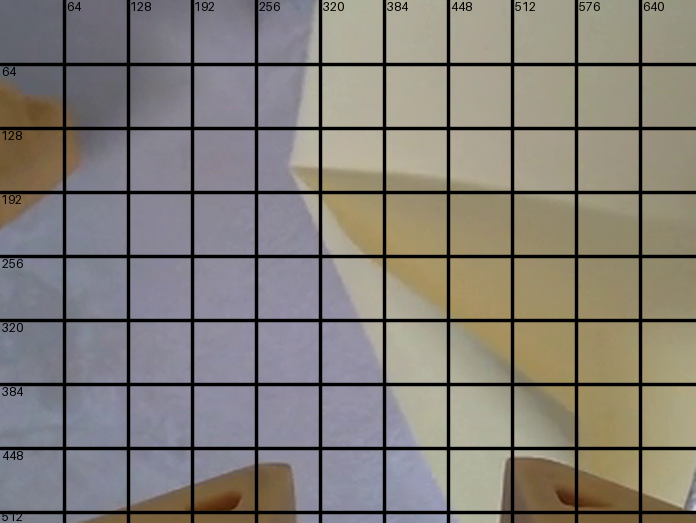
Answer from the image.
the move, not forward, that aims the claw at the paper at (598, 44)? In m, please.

0.033 to the right; 0.039 up

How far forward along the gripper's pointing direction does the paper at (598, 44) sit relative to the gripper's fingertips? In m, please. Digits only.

0.065

